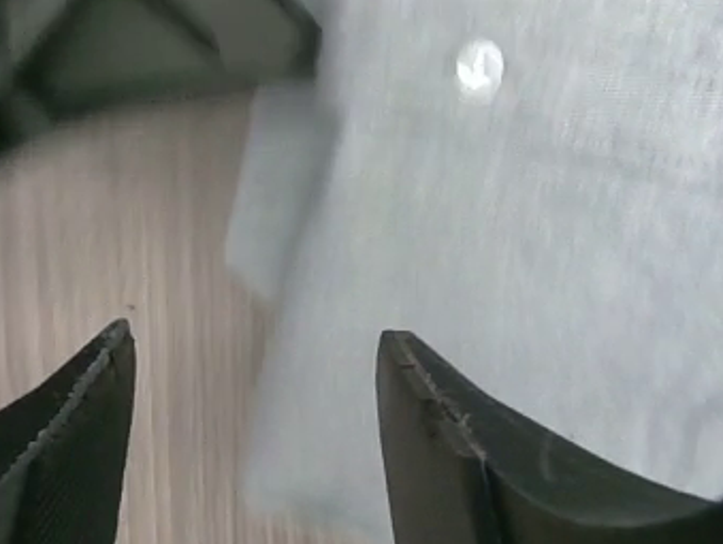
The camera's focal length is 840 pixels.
depth reading for the spot at (670,116) (inches)	8.9
the spot at (92,180) rearward offset from the spot at (687,73) (inches)	2.6
the spot at (687,73) → the spot at (416,169) length (inches)	2.9
d(the spot at (54,301), the spot at (5,182)) (inches)	1.9
the spot at (5,182) depth from viewpoint (inches)	11.8
